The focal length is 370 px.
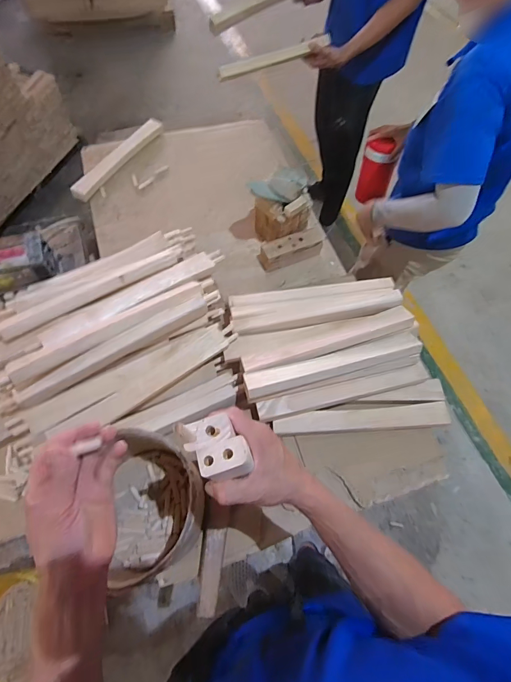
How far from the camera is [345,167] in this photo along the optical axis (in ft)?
5.313

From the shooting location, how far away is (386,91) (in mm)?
1380

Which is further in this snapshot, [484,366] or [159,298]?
[484,366]

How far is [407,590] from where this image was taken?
0.394 metres

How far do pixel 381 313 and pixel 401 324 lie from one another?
0.159 ft

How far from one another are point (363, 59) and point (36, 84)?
1524 millimetres

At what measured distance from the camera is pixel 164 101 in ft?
7.628

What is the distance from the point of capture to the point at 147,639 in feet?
3.764

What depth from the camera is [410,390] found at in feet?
2.409

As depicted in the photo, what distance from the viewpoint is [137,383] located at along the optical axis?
2.360 feet

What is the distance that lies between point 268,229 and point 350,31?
0.732 metres

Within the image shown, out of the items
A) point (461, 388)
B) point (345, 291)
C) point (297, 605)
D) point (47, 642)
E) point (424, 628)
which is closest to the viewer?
point (47, 642)

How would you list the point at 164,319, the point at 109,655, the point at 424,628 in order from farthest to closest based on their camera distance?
the point at 109,655 → the point at 164,319 → the point at 424,628

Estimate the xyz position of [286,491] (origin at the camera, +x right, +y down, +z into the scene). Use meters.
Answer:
(0.034, 0.165, 0.403)

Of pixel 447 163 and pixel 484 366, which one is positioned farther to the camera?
pixel 484 366

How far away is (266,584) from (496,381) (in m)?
1.313

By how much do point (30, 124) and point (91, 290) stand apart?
157.8 centimetres

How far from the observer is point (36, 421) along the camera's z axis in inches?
25.89

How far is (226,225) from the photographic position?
1.073m

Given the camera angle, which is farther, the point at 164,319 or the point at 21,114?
the point at 21,114

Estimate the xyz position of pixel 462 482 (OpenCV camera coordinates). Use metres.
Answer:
(0.821, 0.560, 1.453)

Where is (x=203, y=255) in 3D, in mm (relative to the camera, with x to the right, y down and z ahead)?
(-113, -185, 795)

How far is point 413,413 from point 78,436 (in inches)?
24.49
